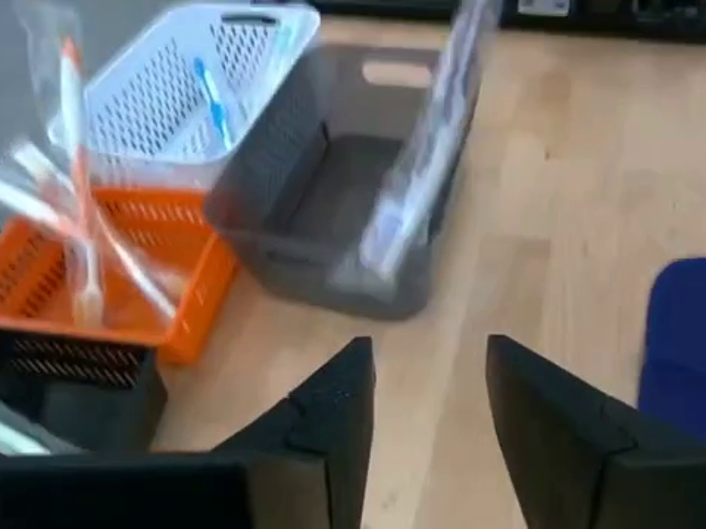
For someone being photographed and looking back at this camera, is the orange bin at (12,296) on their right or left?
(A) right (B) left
A
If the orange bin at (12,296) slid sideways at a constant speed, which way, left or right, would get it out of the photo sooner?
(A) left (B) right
A
